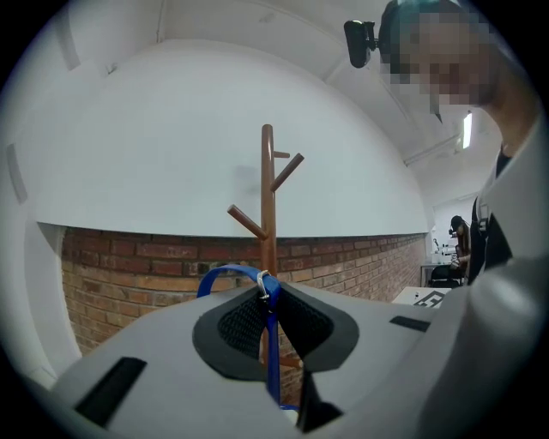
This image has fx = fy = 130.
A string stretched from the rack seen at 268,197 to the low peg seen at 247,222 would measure 80 mm.
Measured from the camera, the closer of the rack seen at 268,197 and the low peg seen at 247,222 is the low peg.
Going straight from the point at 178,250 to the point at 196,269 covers 89 mm.
